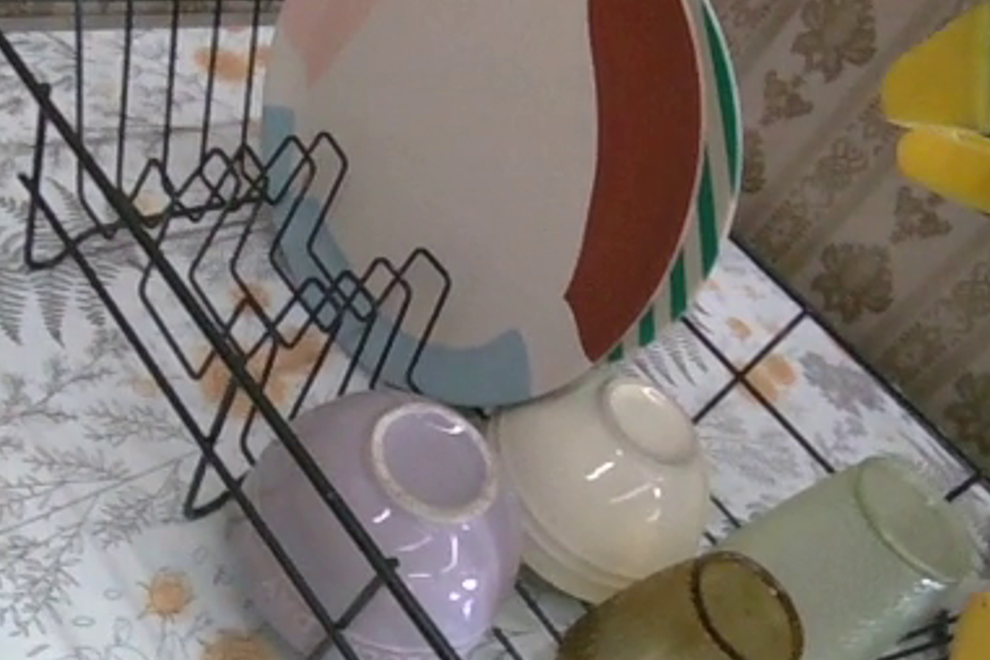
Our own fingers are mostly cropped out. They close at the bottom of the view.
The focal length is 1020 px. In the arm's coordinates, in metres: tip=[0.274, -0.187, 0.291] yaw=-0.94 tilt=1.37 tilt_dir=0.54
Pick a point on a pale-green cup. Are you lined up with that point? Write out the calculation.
Pale-green cup: pixel (863, 554)
Where the gripper would land if lowered straight down: below the image
Gap right in the image ≈ 0.252 m
Gap up in the image ≈ 0.185 m
Image right, in the arm's axes = (cos(yaw), sin(yaw)) = (cos(-0.94), sin(-0.94)) = (0.590, -0.808)
Image up, in the arm's axes = (-sin(yaw), cos(yaw)) = (0.808, 0.590)
Move = gap right * image right + gap up * image up = 0.252 * (0.590, -0.808) + 0.185 * (0.808, 0.590) = (0.298, -0.094) m
Goal = tip + move = (0.274, -0.187) + (0.298, -0.094) = (0.572, -0.281) m
Length of the move = sqrt(0.298^2 + (-0.094)^2) = 0.312 m
Lined up (within 0.02 m)? 0.312 >= 0.02, so no
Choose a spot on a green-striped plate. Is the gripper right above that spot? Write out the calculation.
Green-striped plate: pixel (710, 152)
Where the gripper would land if lowered straight down: below the image
Gap right in the image ≈ 0.146 m
Gap up in the image ≈ 0.278 m
Image right, in the arm's axes = (cos(yaw), sin(yaw)) = (cos(-0.94), sin(-0.94)) = (0.590, -0.808)
Image up, in the arm's axes = (-sin(yaw), cos(yaw)) = (0.808, 0.590)
Move = gap right * image right + gap up * image up = 0.146 * (0.590, -0.808) + 0.278 * (0.808, 0.590) = (0.311, 0.046) m
Goal = tip + move = (0.274, -0.187) + (0.311, 0.046) = (0.585, -0.141) m
Length of the move = sqrt(0.311^2 + 0.046^2) = 0.314 m
Lined up (within 0.02 m)? 0.314 >= 0.02, so no
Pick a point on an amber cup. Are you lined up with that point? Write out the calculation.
Amber cup: pixel (682, 645)
Where the gripper would land if lowered straight down: below the image
Gap right in the image ≈ 0.184 m
Gap up in the image ≈ 0.150 m
Image right, in the arm's axes = (cos(yaw), sin(yaw)) = (cos(-0.94), sin(-0.94)) = (0.590, -0.808)
Image up, in the arm's axes = (-sin(yaw), cos(yaw)) = (0.808, 0.590)
Move = gap right * image right + gap up * image up = 0.184 * (0.590, -0.808) + 0.150 * (0.808, 0.590) = (0.230, -0.060) m
Goal = tip + move = (0.274, -0.187) + (0.230, -0.060) = (0.504, -0.247) m
Length of the move = sqrt(0.230^2 + (-0.060)^2) = 0.238 m
Lined up (within 0.02 m)? 0.238 >= 0.02, so no
